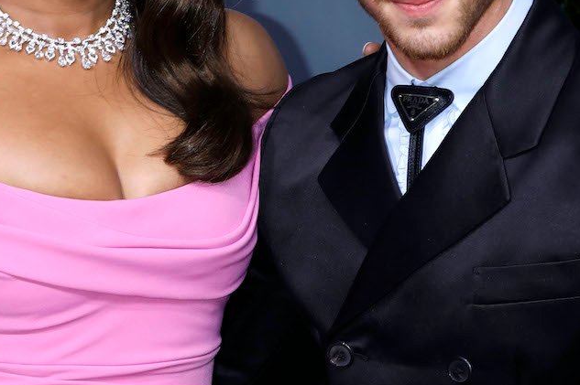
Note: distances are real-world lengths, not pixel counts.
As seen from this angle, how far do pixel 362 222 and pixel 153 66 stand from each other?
23.8 inches

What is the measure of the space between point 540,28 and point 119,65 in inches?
32.0

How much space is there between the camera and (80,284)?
7.09 ft

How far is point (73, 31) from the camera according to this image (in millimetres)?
2412

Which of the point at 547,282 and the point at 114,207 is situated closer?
the point at 547,282

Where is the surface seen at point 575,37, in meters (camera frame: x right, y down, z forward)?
(0.41, -0.22, 1.97)

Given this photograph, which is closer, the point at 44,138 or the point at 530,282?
the point at 530,282

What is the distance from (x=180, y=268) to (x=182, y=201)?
0.12m

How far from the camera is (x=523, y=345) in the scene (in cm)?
184

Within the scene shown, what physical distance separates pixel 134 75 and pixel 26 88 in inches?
7.9

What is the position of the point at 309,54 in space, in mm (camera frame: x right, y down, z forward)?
(43, -310, 3112)

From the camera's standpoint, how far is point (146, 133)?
2350 millimetres

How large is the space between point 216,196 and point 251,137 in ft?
0.51

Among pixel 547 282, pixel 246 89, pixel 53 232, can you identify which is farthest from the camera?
pixel 246 89

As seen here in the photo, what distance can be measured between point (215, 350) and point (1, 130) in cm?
52

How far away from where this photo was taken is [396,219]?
6.35ft

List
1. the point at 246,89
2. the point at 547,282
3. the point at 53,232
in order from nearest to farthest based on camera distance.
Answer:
the point at 547,282
the point at 53,232
the point at 246,89

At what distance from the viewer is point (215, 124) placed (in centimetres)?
235

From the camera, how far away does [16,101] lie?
2.28 m

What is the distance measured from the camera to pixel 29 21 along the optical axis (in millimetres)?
2382

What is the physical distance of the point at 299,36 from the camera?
10.2 feet

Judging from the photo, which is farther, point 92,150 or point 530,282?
point 92,150

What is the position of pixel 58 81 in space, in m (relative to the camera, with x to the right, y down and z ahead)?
(-0.39, -0.19, 2.35)
